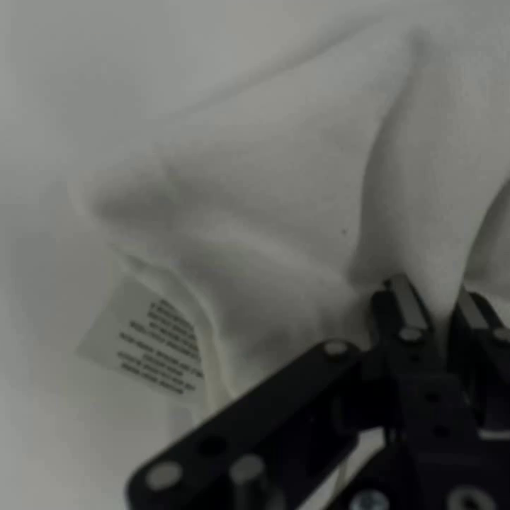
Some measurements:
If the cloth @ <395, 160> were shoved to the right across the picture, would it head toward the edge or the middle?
the edge
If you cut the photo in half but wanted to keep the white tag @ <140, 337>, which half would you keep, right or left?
left
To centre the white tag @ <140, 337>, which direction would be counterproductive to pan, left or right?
right
